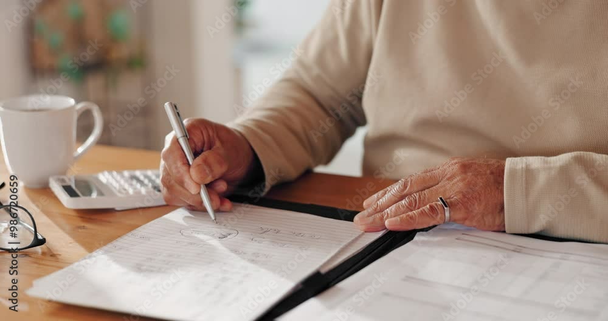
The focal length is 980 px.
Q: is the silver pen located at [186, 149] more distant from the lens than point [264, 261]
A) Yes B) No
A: A)
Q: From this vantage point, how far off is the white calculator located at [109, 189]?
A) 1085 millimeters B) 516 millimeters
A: A)
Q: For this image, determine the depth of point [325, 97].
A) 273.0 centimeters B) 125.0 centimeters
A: B)
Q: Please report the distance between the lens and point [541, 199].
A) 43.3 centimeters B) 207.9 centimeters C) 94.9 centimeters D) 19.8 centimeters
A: C)
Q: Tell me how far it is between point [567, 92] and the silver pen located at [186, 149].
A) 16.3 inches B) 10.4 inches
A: A)
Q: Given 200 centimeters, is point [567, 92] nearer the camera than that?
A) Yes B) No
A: A)
